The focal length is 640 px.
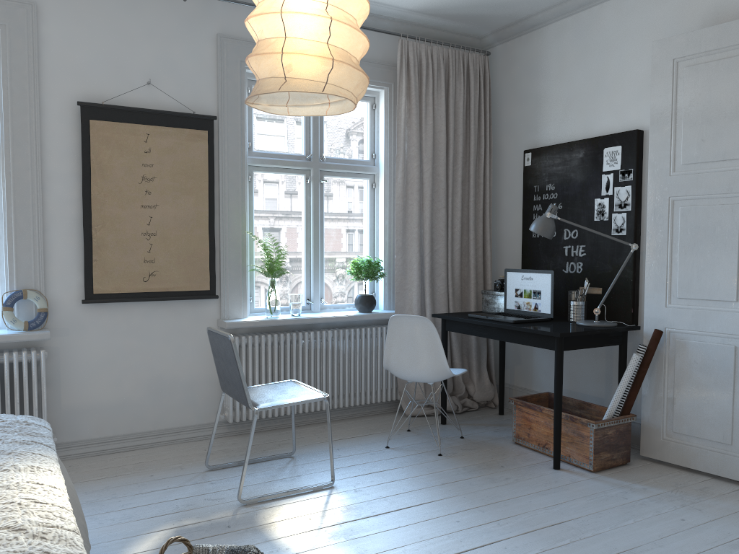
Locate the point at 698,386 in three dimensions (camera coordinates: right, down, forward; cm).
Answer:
(175, 52, 340)

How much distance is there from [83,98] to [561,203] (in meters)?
3.02

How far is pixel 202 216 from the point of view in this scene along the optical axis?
3960 millimetres

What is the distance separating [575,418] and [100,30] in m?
3.45

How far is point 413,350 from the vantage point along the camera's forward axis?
12.2 ft

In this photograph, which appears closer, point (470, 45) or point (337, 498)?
point (337, 498)

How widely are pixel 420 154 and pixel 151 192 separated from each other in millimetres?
1864

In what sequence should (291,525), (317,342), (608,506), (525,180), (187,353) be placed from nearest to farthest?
1. (291,525)
2. (608,506)
3. (187,353)
4. (317,342)
5. (525,180)

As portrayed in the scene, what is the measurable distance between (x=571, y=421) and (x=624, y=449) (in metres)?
0.33

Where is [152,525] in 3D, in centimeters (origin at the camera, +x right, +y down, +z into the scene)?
(-94, 103, 277)

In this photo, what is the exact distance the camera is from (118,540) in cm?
263

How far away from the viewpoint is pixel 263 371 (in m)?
4.10

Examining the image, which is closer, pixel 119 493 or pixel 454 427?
pixel 119 493

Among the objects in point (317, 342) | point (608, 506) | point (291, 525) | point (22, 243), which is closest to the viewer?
point (291, 525)

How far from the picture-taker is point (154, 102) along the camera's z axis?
12.5 ft

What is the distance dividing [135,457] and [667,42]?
3.76 metres

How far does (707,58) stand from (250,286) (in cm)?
297

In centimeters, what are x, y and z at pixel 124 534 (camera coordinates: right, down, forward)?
(-103, 103, 269)

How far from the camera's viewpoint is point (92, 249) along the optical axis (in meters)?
3.66

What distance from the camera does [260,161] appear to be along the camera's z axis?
4244mm

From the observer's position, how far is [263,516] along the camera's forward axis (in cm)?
287

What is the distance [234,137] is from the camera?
4056mm

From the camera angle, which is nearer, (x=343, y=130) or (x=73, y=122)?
(x=73, y=122)
